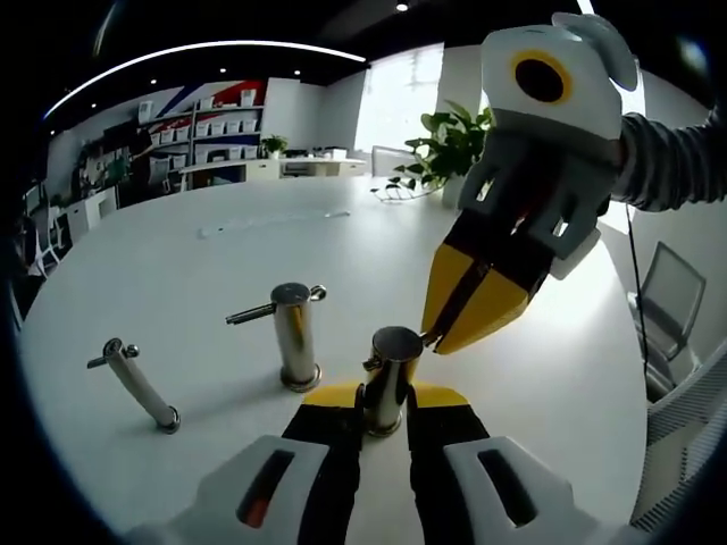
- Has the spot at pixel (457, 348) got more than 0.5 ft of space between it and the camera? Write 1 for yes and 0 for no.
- 0
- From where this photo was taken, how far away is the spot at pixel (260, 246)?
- 1.0 ft
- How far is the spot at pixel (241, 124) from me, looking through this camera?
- 11.5 ft
